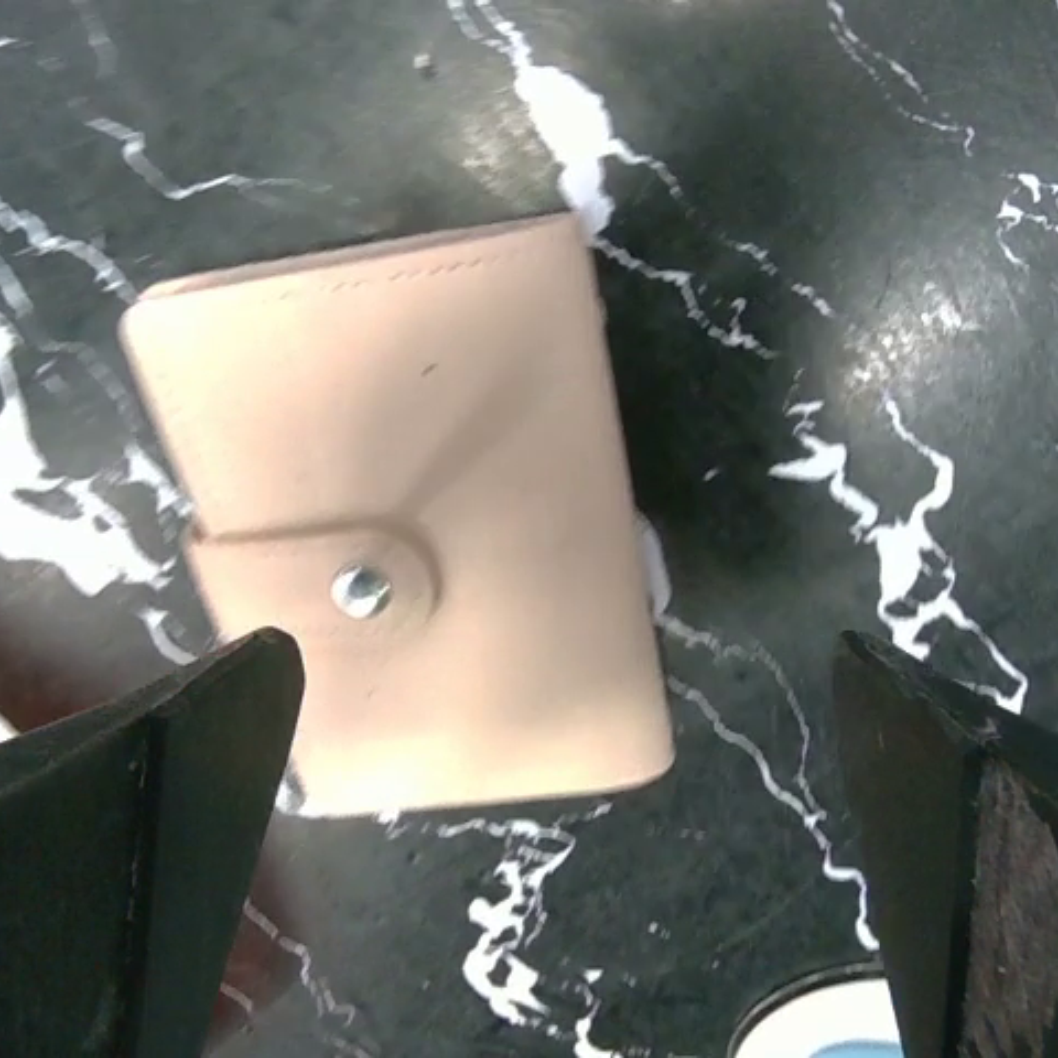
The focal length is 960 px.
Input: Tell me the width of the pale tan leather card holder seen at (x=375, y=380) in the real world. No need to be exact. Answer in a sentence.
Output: The width across the pale tan leather card holder seen at (x=375, y=380) works out to 8 cm.
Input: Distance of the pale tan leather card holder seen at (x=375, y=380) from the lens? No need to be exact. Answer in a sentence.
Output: Seen from the camera, the pale tan leather card holder seen at (x=375, y=380) lies at a depth of 15 cm.
